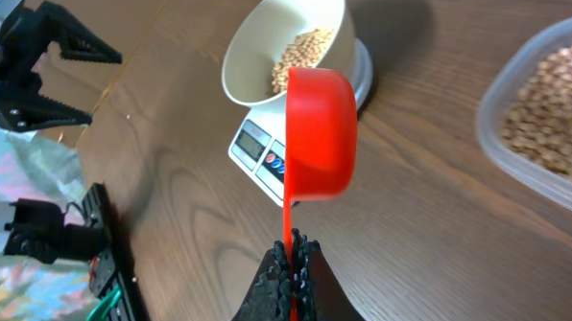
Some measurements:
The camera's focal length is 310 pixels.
> Estimate depth: the spot at [76, 259]. Answer in cm. Reply in plain English.
The camera depth at the spot at [76, 259] is 53.9 centimetres.
> How far away does the spot at [292, 279] sit from the point where this was shot? Answer in cm. Reply in plain English.
Judging by eye, the spot at [292, 279] is 8.1 centimetres from the camera.
> Which one is farther, camera-wise: the spot at [553, 238] or the spot at [229, 149]? Reply in plain English.
For the spot at [553, 238] versus the spot at [229, 149], the deeper object is the spot at [229, 149].
> Give the 3D distance separating the spot at [47, 195] and the spot at [292, 279]. Answer in cm. Reply in plain English.
The straight-line distance between the spot at [47, 195] and the spot at [292, 279] is 124.1 centimetres.
